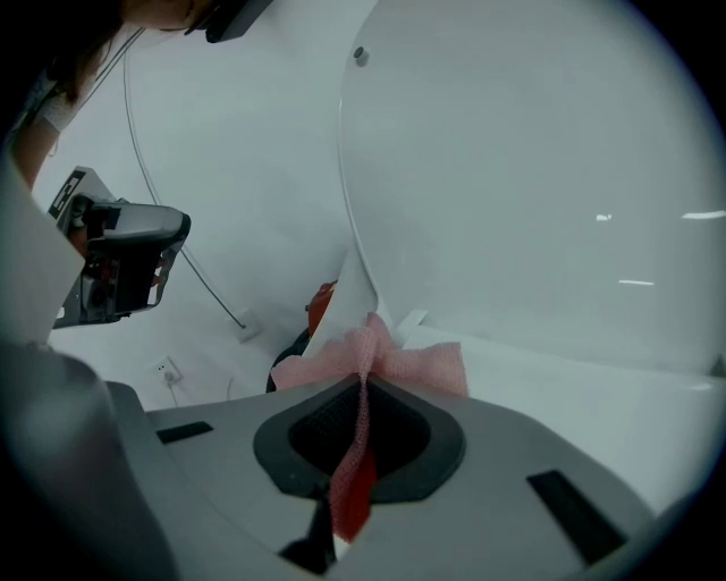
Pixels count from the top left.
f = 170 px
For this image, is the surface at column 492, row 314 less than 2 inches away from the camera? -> No.
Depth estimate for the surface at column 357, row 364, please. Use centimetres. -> 10.9
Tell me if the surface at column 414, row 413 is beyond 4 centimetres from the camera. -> Yes.
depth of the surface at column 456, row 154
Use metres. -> 0.091
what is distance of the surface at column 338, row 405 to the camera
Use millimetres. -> 76
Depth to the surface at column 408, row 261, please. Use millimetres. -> 142
